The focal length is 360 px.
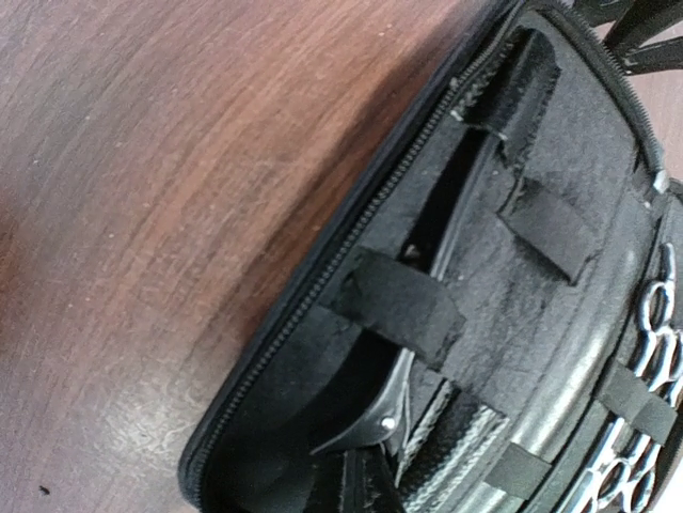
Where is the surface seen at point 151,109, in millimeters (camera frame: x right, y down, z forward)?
(-60, -48, 90)

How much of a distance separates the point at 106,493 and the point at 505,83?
191 mm

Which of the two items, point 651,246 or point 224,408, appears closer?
point 224,408

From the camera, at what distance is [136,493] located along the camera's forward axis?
0.090 m

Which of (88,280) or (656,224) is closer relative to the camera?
(88,280)

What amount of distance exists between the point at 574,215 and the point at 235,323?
11.6 cm

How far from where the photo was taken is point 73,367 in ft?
0.283

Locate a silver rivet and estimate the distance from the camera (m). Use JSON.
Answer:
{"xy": [390, 420], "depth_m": 0.085}

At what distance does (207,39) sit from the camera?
0.305 feet

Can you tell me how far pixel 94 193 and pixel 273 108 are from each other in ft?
0.198

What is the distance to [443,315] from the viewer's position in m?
0.091

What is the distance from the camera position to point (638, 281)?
12.1cm

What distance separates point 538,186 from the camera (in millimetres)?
105

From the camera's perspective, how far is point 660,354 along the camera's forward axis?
4.75 inches

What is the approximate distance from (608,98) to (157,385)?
0.201 m

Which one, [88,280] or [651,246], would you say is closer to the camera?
[88,280]

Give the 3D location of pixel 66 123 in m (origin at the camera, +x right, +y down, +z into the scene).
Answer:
(-0.091, -0.046, 0.084)

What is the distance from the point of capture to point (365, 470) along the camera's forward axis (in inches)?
2.95
